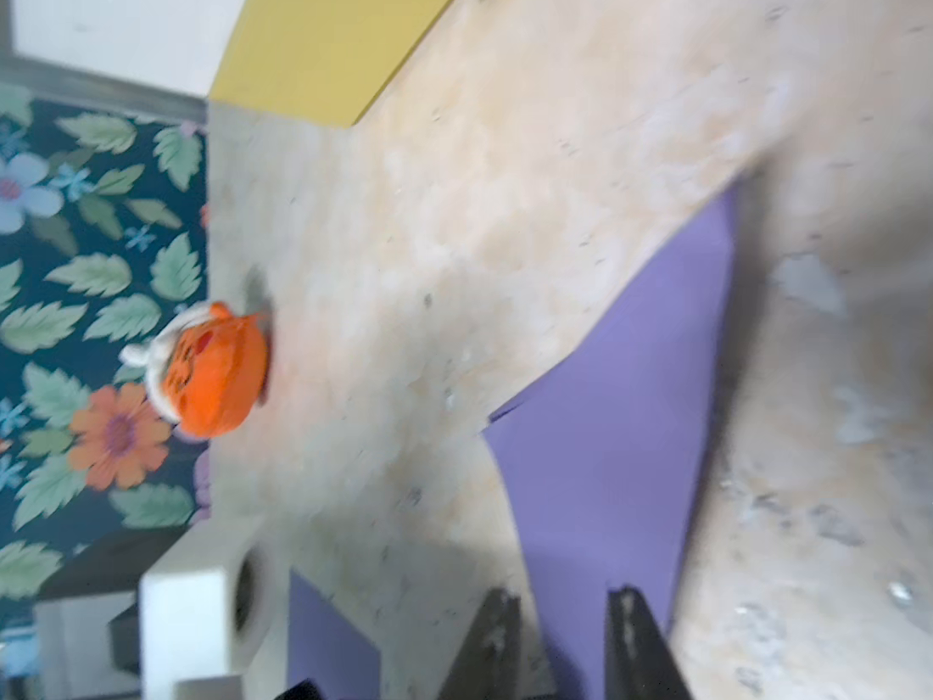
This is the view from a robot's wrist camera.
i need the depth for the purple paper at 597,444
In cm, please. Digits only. 17.9
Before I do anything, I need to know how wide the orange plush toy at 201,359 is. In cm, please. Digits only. 10.1
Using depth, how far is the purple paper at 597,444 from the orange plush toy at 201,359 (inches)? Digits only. 14.2
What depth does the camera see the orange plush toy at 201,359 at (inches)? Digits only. 16.4
